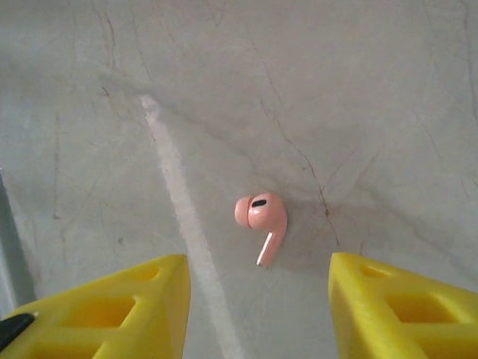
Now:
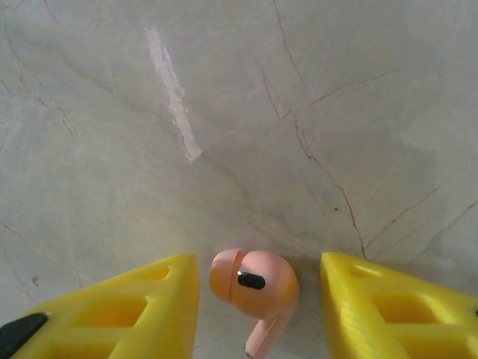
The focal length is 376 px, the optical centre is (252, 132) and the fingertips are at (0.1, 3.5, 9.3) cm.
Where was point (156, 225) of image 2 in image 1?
[202, 191]
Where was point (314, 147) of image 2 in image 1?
[289, 135]
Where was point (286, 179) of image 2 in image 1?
[275, 154]
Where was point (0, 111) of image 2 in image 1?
[113, 131]
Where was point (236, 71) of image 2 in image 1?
[246, 98]
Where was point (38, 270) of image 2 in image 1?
[124, 232]
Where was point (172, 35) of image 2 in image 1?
[214, 83]
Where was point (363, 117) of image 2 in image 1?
[312, 117]
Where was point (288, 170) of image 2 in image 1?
[276, 149]
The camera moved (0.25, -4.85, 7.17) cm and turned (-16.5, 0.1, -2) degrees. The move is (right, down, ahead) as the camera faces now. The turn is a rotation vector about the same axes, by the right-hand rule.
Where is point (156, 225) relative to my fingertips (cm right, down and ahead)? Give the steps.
Match in image 1: (202, 191)
Lens distortion: small
With the camera's turn undone = (202, 191) rotated by (16.5, -0.1, 2) degrees = (201, 80)
Disparity in y = 80 - 225 = -145 px
Pixels from centre = 80 - 132 = -52 px
Depth = (focal length * move down - pixels from centre * move ahead) / disparity = (376 * (-4.85) - (-52) * 7.17) / (-145) = (-1823.6 - (-372.84)) / (-145) = -1450.76 / (-145) = 10.0 cm
Right of the camera = (x - centre x) * depth / focal length = (156 - 252) * 10.0 / 376 = -2.6 cm
Down from the camera = (y - centre y) * depth / focal length = (225 - 132) * 10.0 / 376 = 2.5 cm
Offset = (right, down, depth) - fingertips = (-2.6, 2.5, 10.0) - (0.1, 3.5, 9.3) = (-2.7, -1.0, 0.7) cm
Between the fingers? maybe
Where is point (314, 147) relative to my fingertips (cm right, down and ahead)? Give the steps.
Match in image 1: (289, 135)
Lens distortion: small
With the camera's turn undone = (289, 135) rotated by (16.5, -0.1, 2) degrees = (292, 25)
Disparity in y = 25 - 147 = -122 px
Pixels from centre = 25 - 132 = -107 px
Depth = (focal length * move down - pixels from centre * move ahead) / disparity = (376 * (-4.85) - (-107) * 7.17) / (-122) = (-1823.6 - (-767.19)) / (-122) = -1056.41 / (-122) = 8.7 cm
Right of the camera = (x - centre x) * depth / focal length = (314 - 252) * 8.7 / 376 = 1.4 cm
Down from the camera = (y - centre y) * depth / focal length = (147 - 132) * 8.7 / 376 = 0.3 cm
Offset = (right, down, depth) - fingertips = (1.4, 0.3, 8.7) - (0.1, 3.5, 9.3) = (1.3, -3.2, -0.6) cm
Between the fingers? no
